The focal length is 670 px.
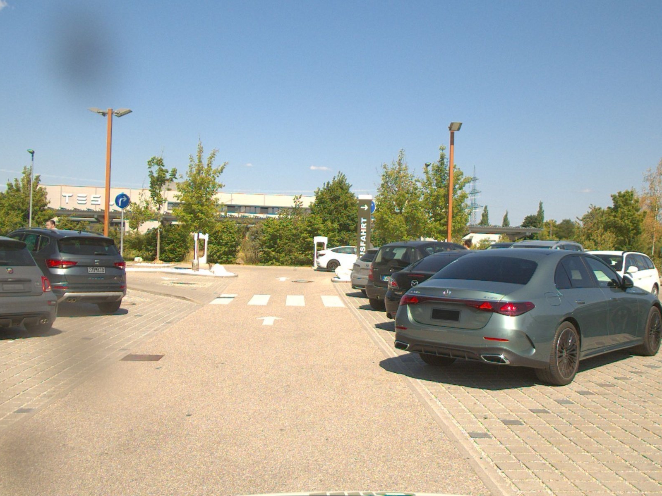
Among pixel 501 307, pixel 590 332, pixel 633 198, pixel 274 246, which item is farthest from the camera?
pixel 633 198

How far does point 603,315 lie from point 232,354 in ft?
16.1

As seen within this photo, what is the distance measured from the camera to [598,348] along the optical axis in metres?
8.23

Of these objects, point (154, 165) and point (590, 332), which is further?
point (154, 165)

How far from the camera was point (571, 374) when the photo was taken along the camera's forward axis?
7498 millimetres

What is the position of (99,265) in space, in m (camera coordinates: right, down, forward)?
(-4.52, 0.32, 12.97)

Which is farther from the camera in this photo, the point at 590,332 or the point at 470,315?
the point at 590,332

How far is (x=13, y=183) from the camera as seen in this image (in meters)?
44.2

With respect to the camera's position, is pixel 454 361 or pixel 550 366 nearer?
pixel 550 366

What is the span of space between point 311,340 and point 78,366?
3673 mm

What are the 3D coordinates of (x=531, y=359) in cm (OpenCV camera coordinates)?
(211, 112, 704)

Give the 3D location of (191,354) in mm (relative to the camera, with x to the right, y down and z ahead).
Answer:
(-1917, 1386, 9155)

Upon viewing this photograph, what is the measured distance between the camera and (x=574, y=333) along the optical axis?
7.60 m

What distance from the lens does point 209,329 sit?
1188cm

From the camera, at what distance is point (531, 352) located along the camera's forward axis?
22.9ft

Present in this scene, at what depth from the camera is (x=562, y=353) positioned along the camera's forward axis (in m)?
7.34

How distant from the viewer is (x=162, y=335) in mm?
10985

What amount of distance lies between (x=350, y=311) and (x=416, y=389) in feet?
26.6

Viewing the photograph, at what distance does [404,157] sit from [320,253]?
10.6 m

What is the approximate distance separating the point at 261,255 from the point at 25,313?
32189 mm

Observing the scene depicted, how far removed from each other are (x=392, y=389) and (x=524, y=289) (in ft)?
5.81

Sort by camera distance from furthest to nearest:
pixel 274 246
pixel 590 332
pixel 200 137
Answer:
pixel 274 246 > pixel 200 137 > pixel 590 332

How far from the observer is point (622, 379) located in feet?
25.7
